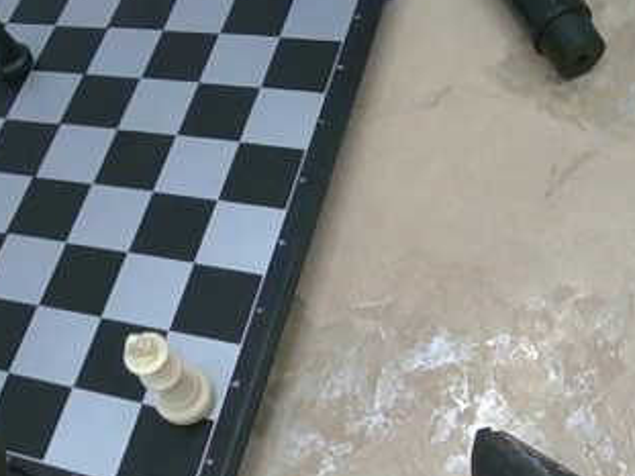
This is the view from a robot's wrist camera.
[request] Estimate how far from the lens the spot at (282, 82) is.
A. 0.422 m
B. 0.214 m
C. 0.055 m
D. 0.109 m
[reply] A.
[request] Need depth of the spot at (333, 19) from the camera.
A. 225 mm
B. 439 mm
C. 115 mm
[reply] B.
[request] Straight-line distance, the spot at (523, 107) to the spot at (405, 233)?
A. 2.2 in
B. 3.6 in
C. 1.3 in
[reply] B.
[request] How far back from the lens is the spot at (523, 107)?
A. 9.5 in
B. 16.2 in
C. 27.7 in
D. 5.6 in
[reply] B.
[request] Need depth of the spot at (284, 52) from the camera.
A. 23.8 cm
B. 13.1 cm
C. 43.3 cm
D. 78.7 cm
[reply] C.
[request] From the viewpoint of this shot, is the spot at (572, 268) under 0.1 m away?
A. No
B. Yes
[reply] A.
